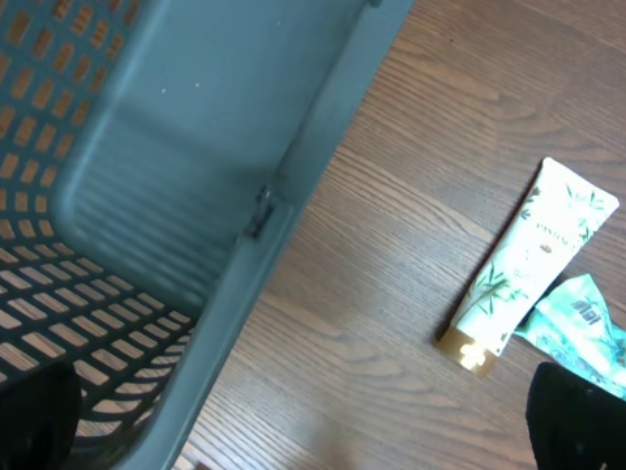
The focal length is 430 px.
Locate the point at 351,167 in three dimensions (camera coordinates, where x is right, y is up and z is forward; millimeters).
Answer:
(39, 69, 436)

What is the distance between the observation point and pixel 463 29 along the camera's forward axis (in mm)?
432

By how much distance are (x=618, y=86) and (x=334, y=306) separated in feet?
1.146

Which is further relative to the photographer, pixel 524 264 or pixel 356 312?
pixel 356 312

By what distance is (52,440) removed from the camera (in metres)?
0.081

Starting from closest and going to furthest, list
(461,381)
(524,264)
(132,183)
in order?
(524,264)
(461,381)
(132,183)

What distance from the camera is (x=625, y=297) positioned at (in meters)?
0.409

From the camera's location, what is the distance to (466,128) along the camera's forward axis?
428 millimetres

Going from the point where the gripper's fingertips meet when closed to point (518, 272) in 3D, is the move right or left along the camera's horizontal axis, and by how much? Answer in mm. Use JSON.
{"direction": "right", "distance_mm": 190}

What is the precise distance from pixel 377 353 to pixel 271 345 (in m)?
0.108

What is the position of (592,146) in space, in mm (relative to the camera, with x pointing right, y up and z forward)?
(271, 85, 417)

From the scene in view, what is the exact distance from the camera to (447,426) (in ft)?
1.375

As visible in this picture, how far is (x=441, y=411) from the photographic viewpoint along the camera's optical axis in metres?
0.420

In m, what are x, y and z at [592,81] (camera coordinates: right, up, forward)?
(0.272, 0.149, 0.419)

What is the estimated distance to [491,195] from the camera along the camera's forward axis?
1.389 ft

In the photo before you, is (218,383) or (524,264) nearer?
(524,264)

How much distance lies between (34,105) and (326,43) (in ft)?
0.938

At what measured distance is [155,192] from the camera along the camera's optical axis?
1.474ft

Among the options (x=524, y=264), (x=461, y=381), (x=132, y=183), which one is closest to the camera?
(x=524, y=264)

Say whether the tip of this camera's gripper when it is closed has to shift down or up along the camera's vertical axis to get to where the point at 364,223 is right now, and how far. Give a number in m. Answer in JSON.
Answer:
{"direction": "up", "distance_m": 0.045}

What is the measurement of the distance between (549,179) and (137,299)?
0.413 m

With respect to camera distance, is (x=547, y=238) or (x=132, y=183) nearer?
(x=547, y=238)

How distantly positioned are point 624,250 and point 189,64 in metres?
0.475

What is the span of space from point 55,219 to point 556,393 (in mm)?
490

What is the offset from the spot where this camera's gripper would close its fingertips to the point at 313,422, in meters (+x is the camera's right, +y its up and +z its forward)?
(0.005, -0.157, 0.336)

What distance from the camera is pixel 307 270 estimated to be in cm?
43.6

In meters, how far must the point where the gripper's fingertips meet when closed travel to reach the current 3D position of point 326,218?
0.345
